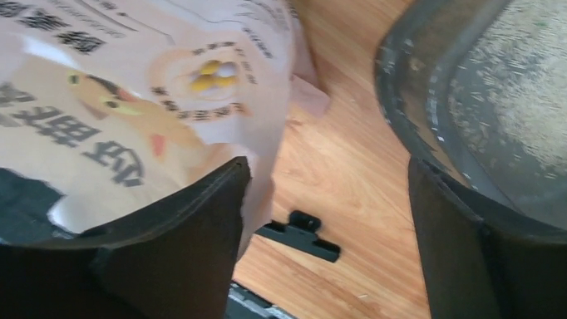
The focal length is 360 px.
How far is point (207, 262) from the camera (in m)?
0.10
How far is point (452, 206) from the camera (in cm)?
9.1
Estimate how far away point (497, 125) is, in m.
0.33
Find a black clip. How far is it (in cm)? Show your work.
Location: (296, 234)
Opposite edges: (295, 249), (308, 215)
Apparent size = sqrt((308 - 295)^2 + (249 - 215)^2) = 36 px
True size: about 4.1 cm
Depth = focal length * true size / apparent size = 360 * 4.1 / 36 = 41.0 cm
